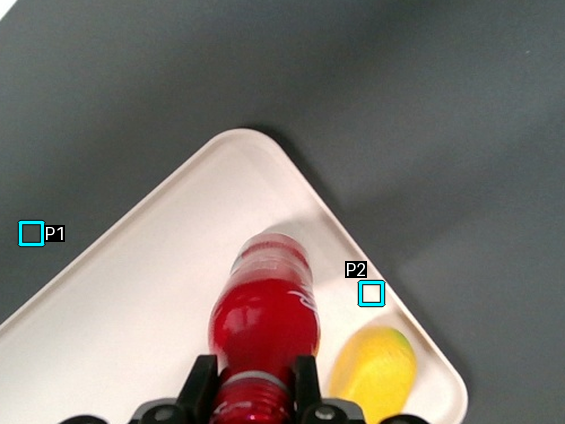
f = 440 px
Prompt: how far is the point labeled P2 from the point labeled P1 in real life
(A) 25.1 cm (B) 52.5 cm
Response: A

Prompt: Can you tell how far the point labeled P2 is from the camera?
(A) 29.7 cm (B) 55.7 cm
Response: A

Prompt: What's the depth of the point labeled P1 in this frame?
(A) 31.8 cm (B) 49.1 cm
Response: A

